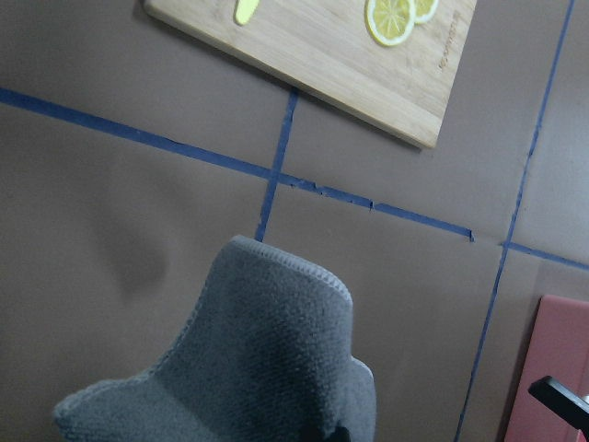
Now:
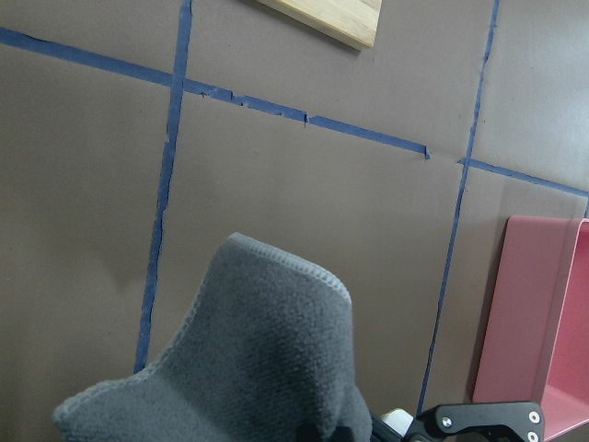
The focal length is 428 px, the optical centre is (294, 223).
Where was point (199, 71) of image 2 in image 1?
[291, 167]
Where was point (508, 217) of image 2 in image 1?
[541, 296]
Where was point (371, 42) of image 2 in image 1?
[433, 144]
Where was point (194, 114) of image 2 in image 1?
[284, 201]
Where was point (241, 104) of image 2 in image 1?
[321, 193]
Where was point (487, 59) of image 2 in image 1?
[531, 155]
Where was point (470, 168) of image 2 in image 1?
[509, 250]
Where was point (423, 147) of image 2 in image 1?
[469, 231]
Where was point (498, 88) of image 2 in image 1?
[539, 180]
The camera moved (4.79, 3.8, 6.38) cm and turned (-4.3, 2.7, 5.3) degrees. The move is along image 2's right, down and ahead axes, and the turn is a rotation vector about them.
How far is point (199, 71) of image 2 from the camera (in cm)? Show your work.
Same point in image 1: (291, 167)
Lens distortion: small
With the camera's turn undone = (291, 167) rotated by (4.3, -2.7, -5.3) degrees = (264, 135)
Disparity in x = 264 - 199 = 65 px
Pixels from centre = 264 - 294 = -30 px
Depth = (focal length * move right - pixels from centre * move ahead) / disparity = (428 * 4.79 - (-30) * 6.38) / 65 = (2050.12 - (-191.4)) / 65 = 2241.52 / 65 = 34.5 cm
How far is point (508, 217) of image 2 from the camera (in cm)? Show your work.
Same point in image 1: (541, 296)
Lens distortion: small
With the camera's turn undone = (541, 296) rotated by (4.3, -2.7, -5.3) degrees = (517, 241)
Disparity in y = 241 - 217 = 24 px
Pixels from centre = 241 - 223 = 18 px
Depth = (focal length * move down - pixels from centre * move ahead) / disparity = (428 * 3.8 - 18 * 6.38) / 24 = (1626.4 - 114.84) / 24 = 1511.56 / 24 = 63.0 cm
